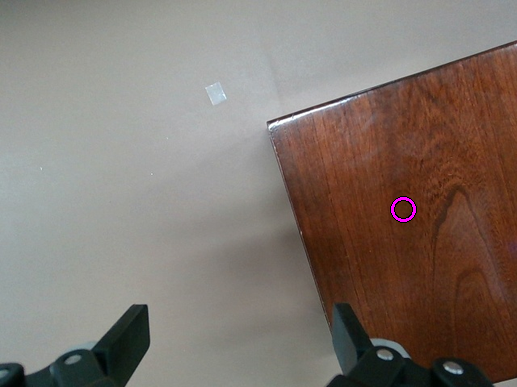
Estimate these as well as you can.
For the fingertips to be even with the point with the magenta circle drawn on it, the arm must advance 14.2 cm.
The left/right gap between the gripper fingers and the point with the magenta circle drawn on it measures 14.8 cm right.
